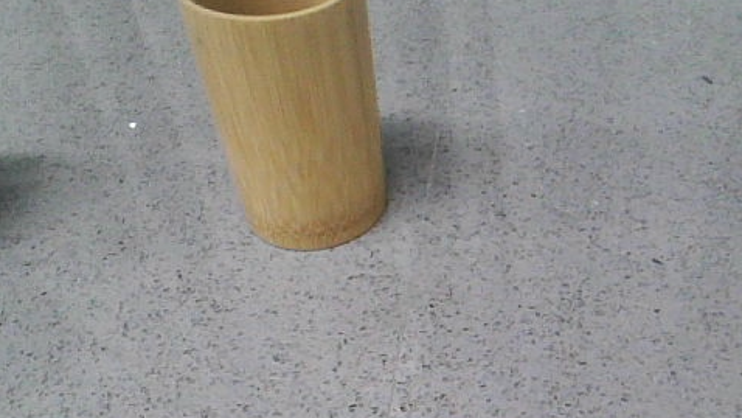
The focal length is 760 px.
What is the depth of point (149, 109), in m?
0.489
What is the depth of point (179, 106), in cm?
49.1
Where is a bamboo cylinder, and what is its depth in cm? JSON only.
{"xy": [283, 117], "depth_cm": 33.4}
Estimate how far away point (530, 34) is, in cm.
54.1
